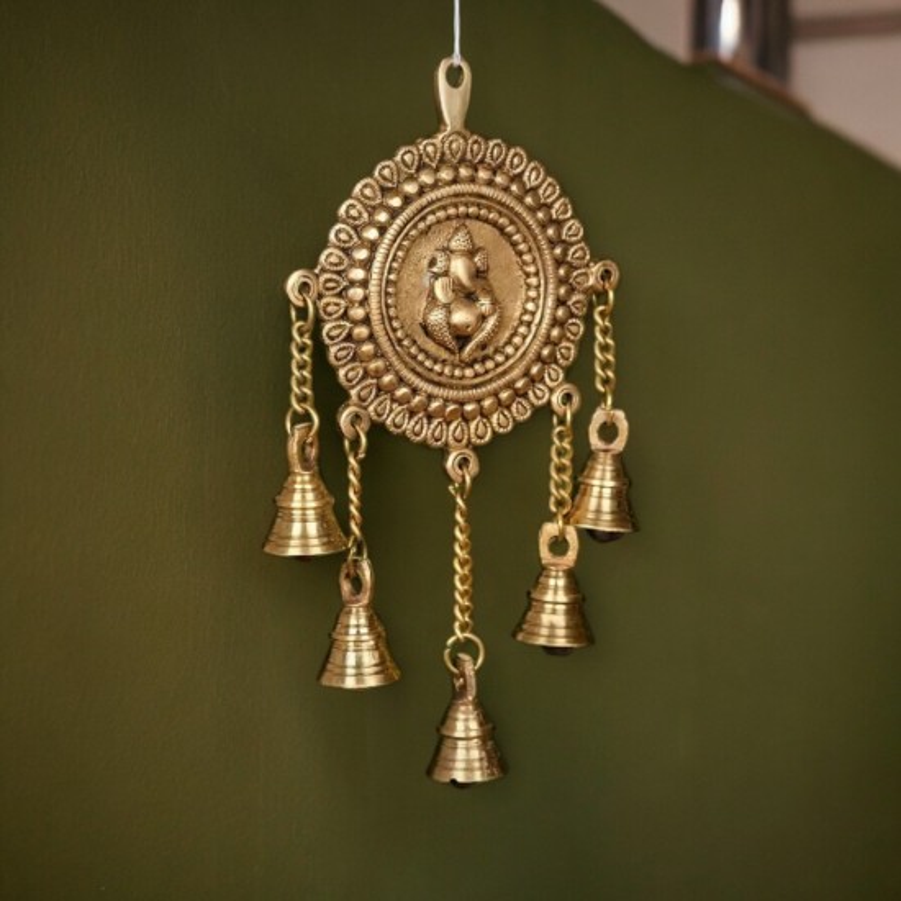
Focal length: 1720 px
The brass bell at <303, 505> lies at a distance from the ganesha figure at <461, 298> of about 10.5 cm.
The range from the camera to the ganesha figure at <461, 298> is 68.1 cm.
From the lens, the surface at <760, 624> is about 84.6 cm away.
